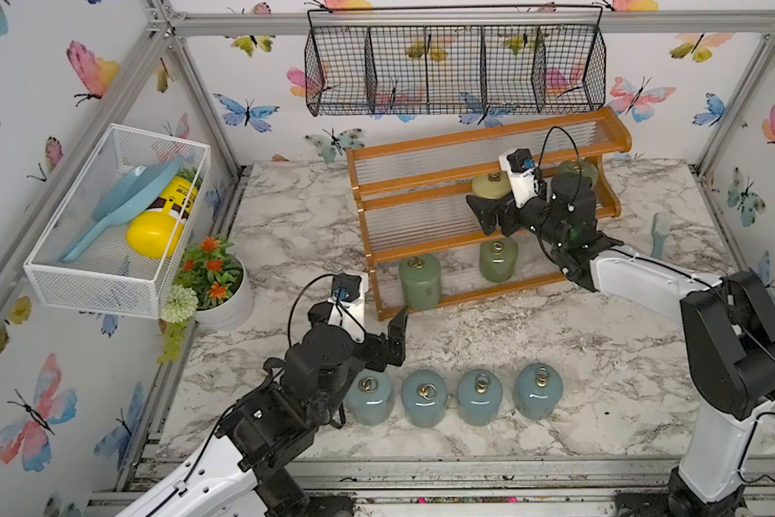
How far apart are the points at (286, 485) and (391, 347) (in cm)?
23.2
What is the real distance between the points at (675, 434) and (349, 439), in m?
0.55
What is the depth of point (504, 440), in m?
0.84
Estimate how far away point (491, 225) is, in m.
0.84
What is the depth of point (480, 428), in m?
0.85
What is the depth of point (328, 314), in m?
0.69
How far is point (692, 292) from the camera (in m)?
0.54
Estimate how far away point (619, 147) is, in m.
0.87
